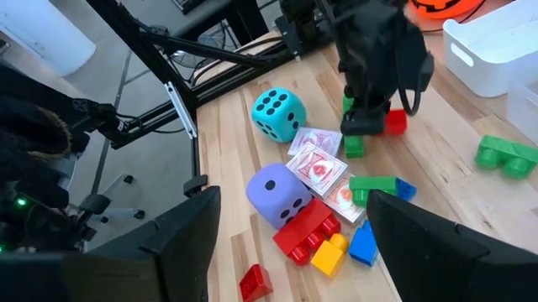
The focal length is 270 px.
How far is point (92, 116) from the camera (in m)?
0.687
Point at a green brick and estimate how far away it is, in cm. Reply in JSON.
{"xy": [501, 152], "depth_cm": 36.5}
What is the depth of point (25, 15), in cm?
318.1
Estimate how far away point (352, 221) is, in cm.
40.6
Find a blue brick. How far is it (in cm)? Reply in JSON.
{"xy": [363, 247], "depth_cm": 36.6}
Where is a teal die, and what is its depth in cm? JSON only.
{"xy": [279, 111], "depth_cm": 50.7}
